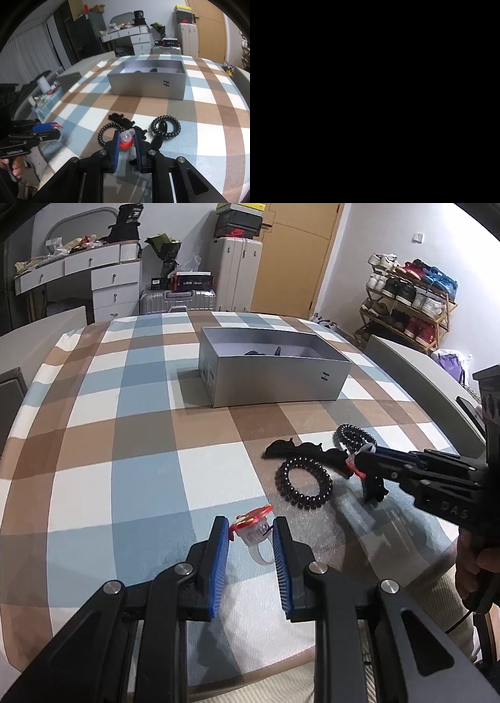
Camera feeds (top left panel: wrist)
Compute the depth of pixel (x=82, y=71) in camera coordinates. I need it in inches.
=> Estimated at 18 in.
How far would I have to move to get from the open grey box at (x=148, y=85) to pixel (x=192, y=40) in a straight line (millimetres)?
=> Approximately 1590 mm.
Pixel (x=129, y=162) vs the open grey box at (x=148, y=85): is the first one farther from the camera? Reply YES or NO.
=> NO
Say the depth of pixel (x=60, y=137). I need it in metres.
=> 0.13 m, roughly.
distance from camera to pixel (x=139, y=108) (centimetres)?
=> Maybe 21 cm.
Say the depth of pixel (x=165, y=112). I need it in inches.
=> It's roughly 7 in from the lens.
